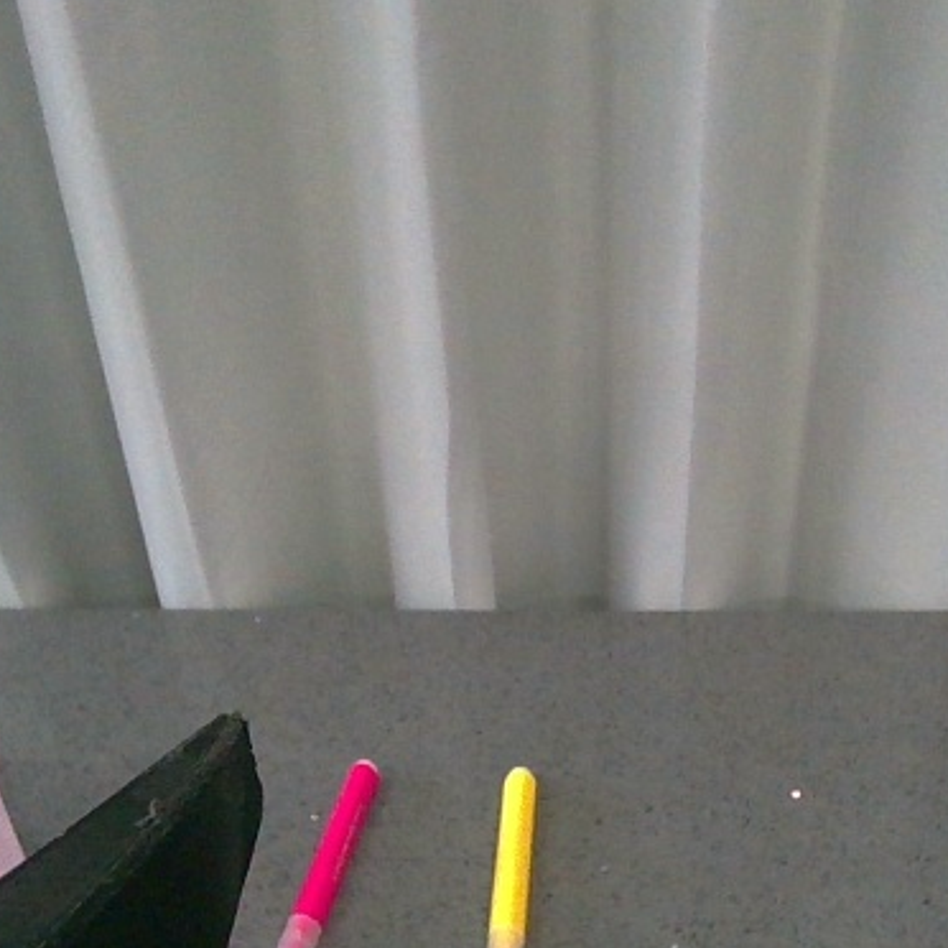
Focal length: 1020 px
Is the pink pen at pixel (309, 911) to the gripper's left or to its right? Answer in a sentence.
Relative to the gripper, the pink pen at pixel (309, 911) is on the left.
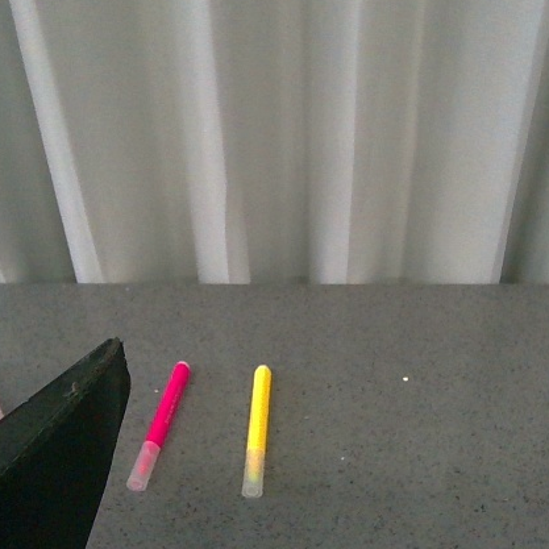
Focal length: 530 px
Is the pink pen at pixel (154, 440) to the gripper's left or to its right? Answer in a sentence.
Relative to the gripper, the pink pen at pixel (154, 440) is on the left.
